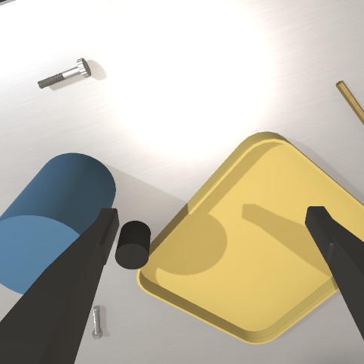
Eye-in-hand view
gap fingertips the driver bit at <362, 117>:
6.0 in
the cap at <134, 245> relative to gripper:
left 2.2 in; down 2.5 in; forward 2.1 in
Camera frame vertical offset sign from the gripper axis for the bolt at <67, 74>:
up
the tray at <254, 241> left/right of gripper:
right
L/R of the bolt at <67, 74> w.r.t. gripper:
left
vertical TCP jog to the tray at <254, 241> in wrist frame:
down 3.5 in
